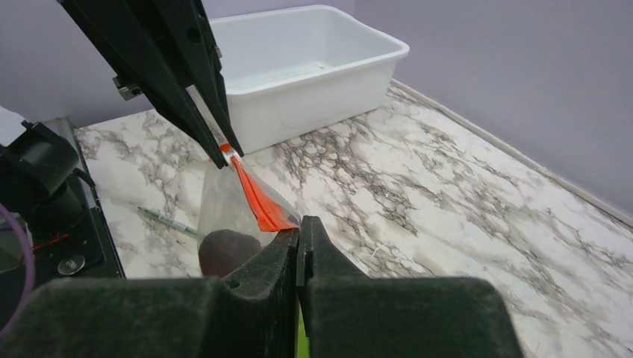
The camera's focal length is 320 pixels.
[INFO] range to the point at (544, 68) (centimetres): 59
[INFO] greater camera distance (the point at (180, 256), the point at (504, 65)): point at (504, 65)
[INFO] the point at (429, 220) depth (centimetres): 52
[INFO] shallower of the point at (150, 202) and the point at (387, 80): point at (150, 202)
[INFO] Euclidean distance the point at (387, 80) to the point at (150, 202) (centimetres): 51
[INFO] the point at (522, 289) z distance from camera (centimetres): 44
